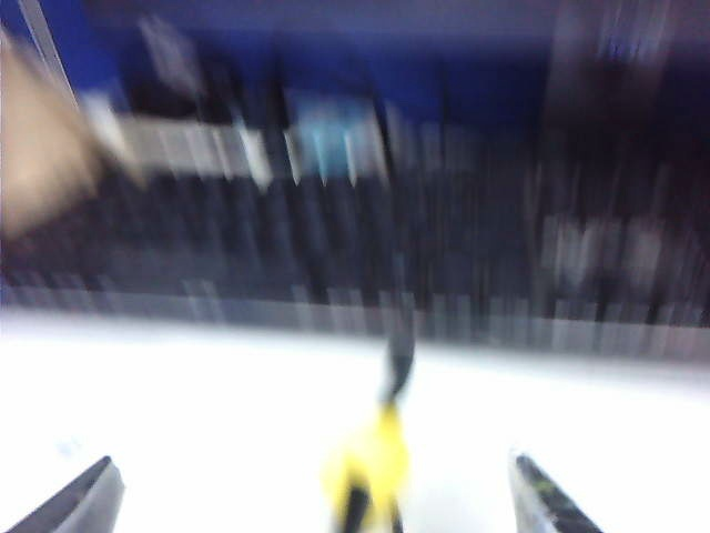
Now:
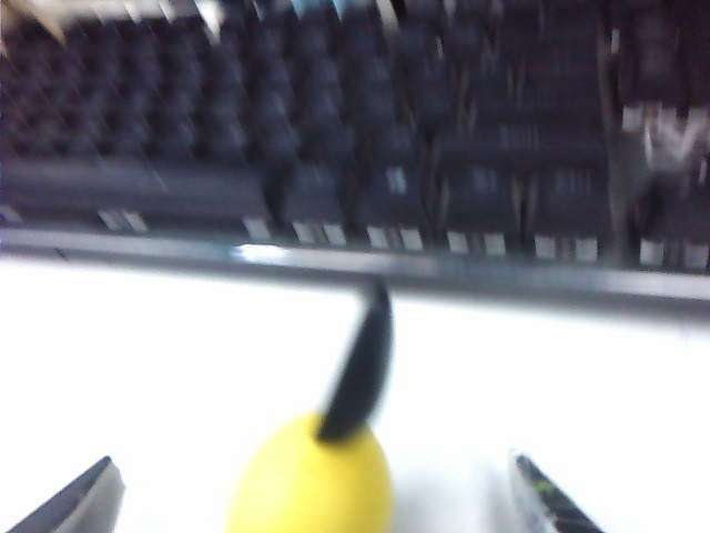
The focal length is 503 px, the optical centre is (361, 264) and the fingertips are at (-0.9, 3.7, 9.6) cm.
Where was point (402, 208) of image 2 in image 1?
[402, 278]
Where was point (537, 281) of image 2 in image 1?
[493, 326]
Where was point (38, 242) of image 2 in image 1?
[130, 302]
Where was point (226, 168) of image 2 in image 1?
[279, 253]
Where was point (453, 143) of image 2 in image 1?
[434, 240]
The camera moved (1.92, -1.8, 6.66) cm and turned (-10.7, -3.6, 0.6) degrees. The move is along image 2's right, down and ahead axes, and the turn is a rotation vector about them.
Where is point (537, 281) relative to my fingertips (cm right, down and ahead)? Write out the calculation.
In image 1: (493, 326)
Lens distortion: small
Corrected for the turn = (493, 326) rotated by (10.7, 3.6, -0.6) degrees = (527, 230)
Parallax in y = 230 − 281 = -51 px
Pixels from centre = 230 − 264 = -34 px
Depth = (focal length × move down − pixels from centre × move ahead) / parallax = (503 × (-1.8) − (-34) × 6.66) / (-51) = (-905.4 − (-226.44)) / (-51) = -678.96 / (-51) = 13.3 cm
Right of the camera = (x − centre x) × depth / focal length = (537 − 361) × 13.3 / 503 = 4.7 cm
Down from the camera = (y − centre y) × depth / focal length = (281 − 264) × 13.3 / 503 = 0.4 cm
From the fingertips = (right, down, depth) − fingertips = (4.7, 0.4, 13.3) − (-0.9, 3.7, 9.6) = (5.6, -3.3, 3.7) cm
Between the fingers? no
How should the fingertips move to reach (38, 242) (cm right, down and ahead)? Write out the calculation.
In image 1: (130, 302)
Lens distortion: small
Corrected for the turn = (130, 302) rotated by (10.7, 3.6, -0.6) degrees = (167, 210)
Parallax in x = 167 − 38 = 129 px
Pixels from centre = 167 − 361 = -194 px
Depth = (focal length × move right − pixels from centre × move ahead) / parallax = (503 × 1.92 − (-194) × 6.66) / 129 = (965.76 − (-1292.04)) / 129 = 2257.8 / 129 = 17.5 cm
Right of the camera = (x − centre x) × depth / focal length = (38 − 361) × 17.5 / 503 = -11.2 cm
Down from the camera = (y − centre y) × depth / focal length = (242 − 264) × 17.5 / 503 = -0.8 cm
From the fingertips = (right, down, depth) − fingertips = (-11.2, -0.8, 17.5) − (-0.9, 3.7, 9.6) = (-10.3, -4.5, 7.9) cm
Between the fingers? no
